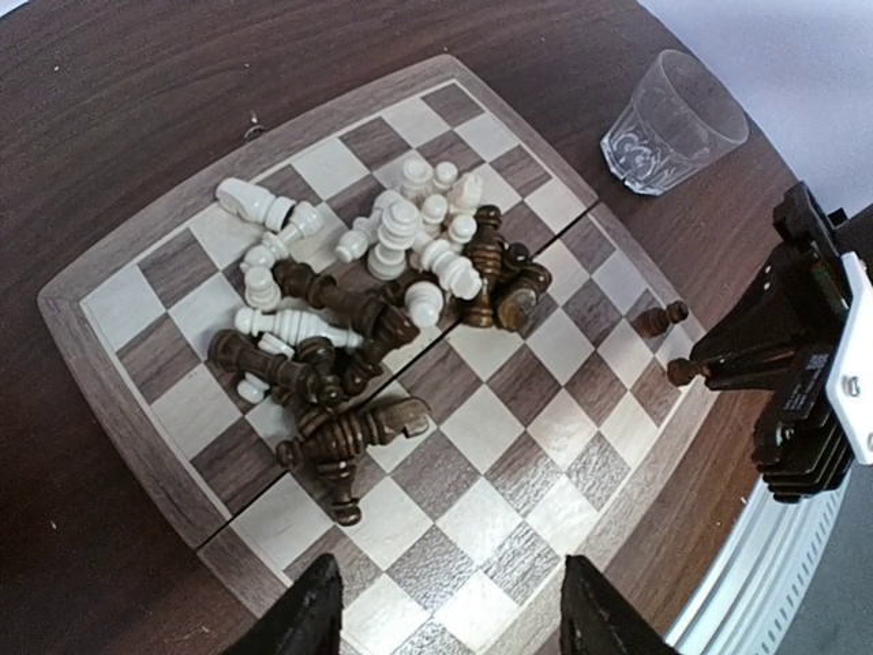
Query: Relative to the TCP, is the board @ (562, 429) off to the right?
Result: Yep.
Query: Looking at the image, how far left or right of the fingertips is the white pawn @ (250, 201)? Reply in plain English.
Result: The arm's lateral step to align the jaws with the white pawn @ (250, 201) is 9.2 centimeters left.
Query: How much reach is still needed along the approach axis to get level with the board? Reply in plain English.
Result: Along the gripper's pointing direction, the board lies ahead of the fingertips by 11.9 centimeters.
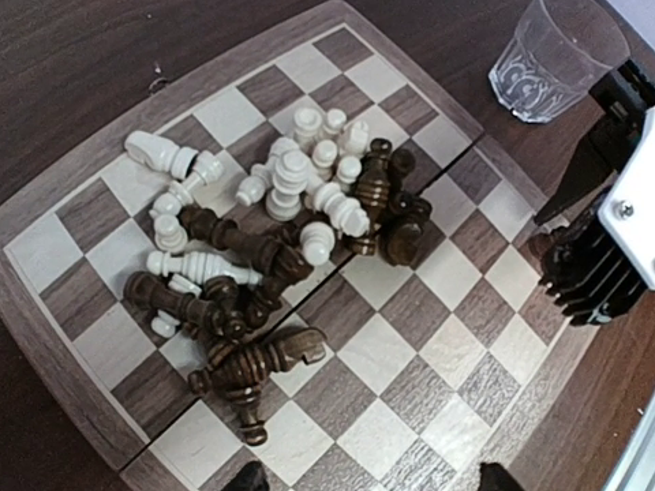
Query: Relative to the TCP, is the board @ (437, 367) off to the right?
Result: Yep.
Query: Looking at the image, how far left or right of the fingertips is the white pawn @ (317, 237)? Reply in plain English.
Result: The arm's lateral step to align the jaws with the white pawn @ (317, 237) is 2.6 centimeters left.
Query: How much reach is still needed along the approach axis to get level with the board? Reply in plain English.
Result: Along the gripper's pointing direction, the board lies ahead of the fingertips by 12.2 centimeters.
